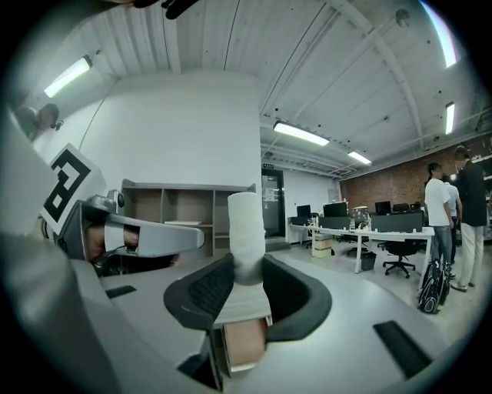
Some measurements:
Operator: Estimate the camera's range to the cylinder at (246,227). (in inches) Round it. Format: JSON
Robot: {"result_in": 4}
